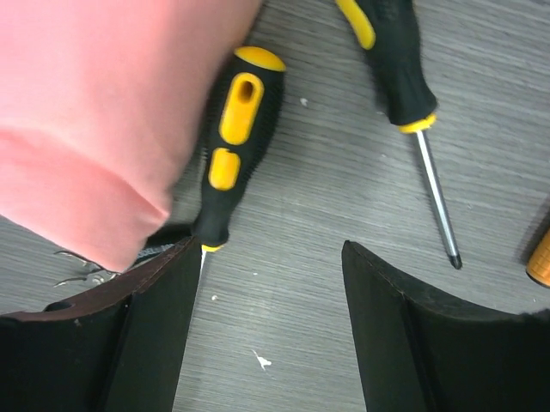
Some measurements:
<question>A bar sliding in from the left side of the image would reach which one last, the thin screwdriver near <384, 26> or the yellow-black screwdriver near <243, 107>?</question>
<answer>the thin screwdriver</answer>
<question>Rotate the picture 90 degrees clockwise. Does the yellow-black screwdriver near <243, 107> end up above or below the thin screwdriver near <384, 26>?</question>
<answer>above</answer>
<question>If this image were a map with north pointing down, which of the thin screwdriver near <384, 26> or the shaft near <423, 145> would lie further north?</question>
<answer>the shaft</answer>
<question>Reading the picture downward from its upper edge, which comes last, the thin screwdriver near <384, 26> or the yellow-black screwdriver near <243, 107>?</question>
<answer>the yellow-black screwdriver</answer>
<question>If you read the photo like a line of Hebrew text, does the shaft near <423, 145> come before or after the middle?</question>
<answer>before</answer>
